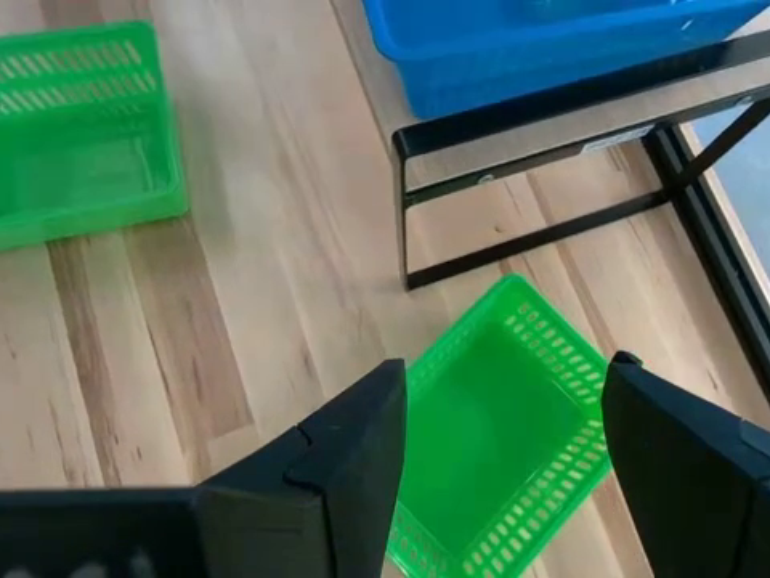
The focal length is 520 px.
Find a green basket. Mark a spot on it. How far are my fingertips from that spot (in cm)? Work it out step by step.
Where the fingertips would meet: at (510, 379), depth: about 10.9 cm
Green basket: at (58, 166), depth: about 33.9 cm
Forward = object depth - fingertip depth = 33.9 - 10.9 = 23.0 cm
Right of the fingertips: about -27.5 cm
Down from the fingertips: about -10.0 cm
Straight-line distance = sqrt(forward^2 + right^2 + down^2) = sqrt(23.0^2 + (-27.5)^2 + (-10.0)^2) = 37.2 cm
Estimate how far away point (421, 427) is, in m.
0.33
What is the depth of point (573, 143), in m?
0.22
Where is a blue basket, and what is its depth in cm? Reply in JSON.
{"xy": [478, 50], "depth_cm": 16.0}
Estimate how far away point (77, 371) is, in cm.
31.0
